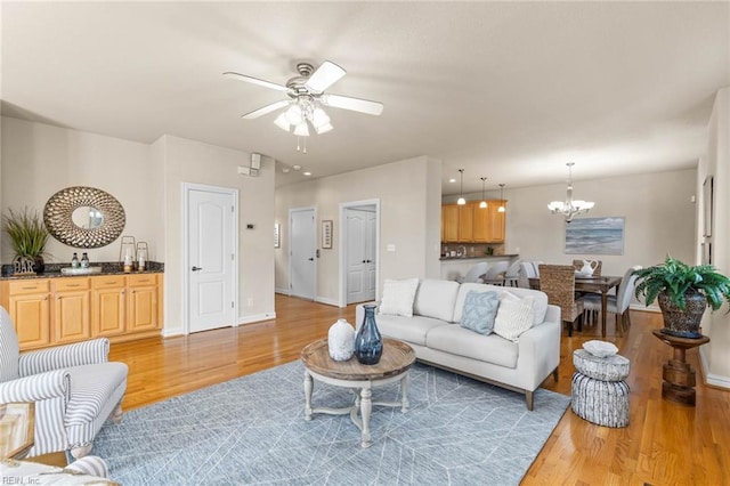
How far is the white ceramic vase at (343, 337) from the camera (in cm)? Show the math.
Opposite edges: (342, 318), (339, 361)
Real size ≈ 30.3 cm
Size in the image = √((342 - 339)² + (361 - 318)²) = 43 px
Focal length ≈ 340 px
Distance from the camera = focal length · real size / size in the image = 340 · 30.3 / 43 = 239.6 cm
